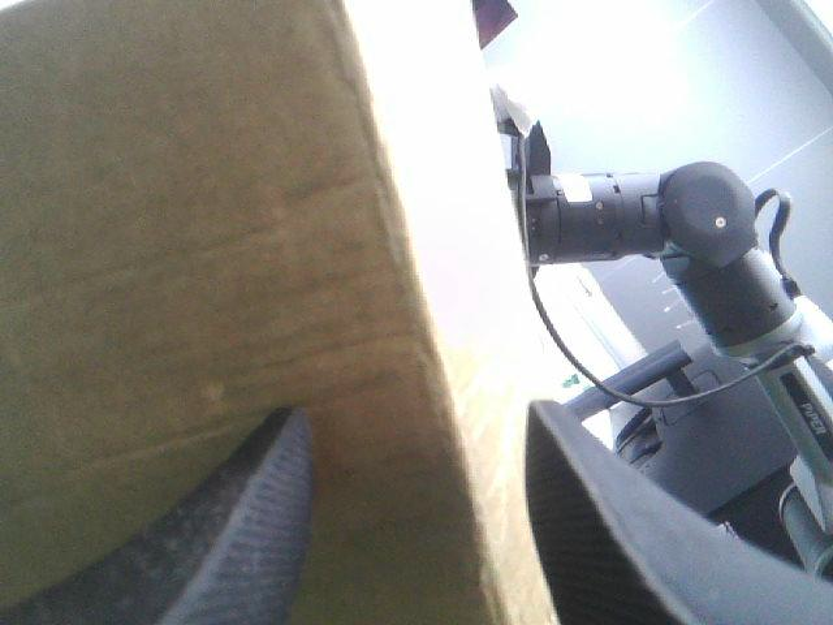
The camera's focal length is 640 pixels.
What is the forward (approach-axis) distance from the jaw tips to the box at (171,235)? about 0.8 cm
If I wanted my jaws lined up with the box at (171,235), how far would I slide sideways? left 4.3 cm
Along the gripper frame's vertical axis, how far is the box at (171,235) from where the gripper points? up 3.9 cm
